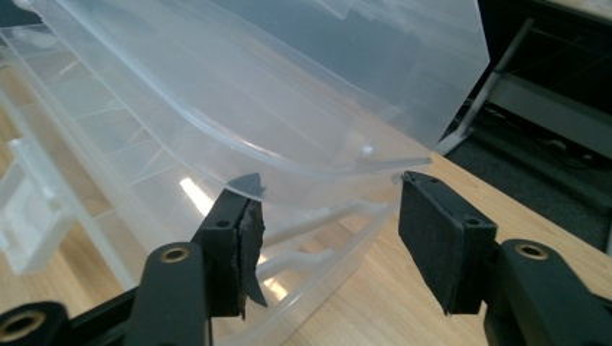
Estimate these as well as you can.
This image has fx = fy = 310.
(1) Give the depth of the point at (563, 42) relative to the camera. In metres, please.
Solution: 1.311 m
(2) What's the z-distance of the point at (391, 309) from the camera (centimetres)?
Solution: 25.7 cm
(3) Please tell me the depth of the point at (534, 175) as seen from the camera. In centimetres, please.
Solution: 148.6 cm
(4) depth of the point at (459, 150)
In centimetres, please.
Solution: 154.6 cm
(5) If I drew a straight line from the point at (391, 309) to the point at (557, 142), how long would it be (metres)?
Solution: 1.857 m
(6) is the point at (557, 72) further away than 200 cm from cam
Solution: No
